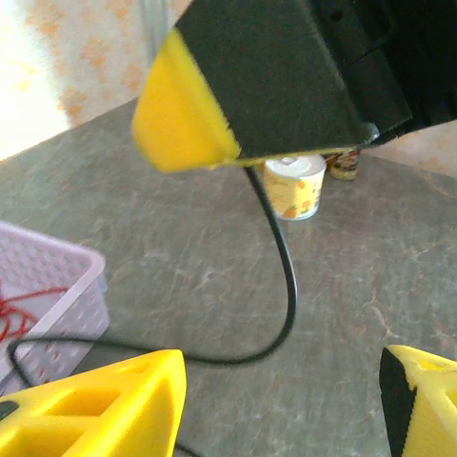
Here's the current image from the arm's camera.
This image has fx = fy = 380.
To bring the tool in line with the white basket at (30, 262), nudge it left.
To reach the small printed can at (291, 178), the hand has to go right.
The approach depth from the fingertips to the white basket at (30, 262) is about 8 in.
